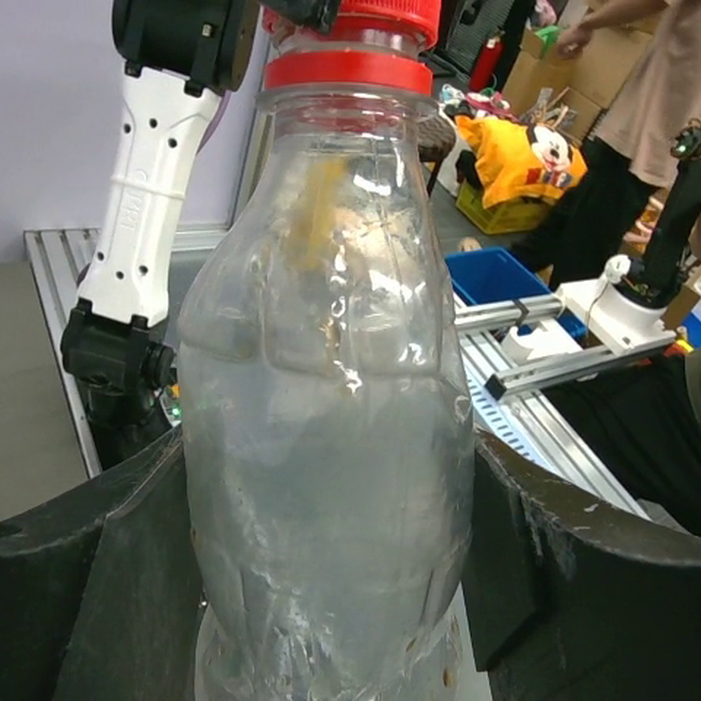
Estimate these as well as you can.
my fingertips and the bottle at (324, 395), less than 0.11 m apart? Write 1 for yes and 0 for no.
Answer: 1
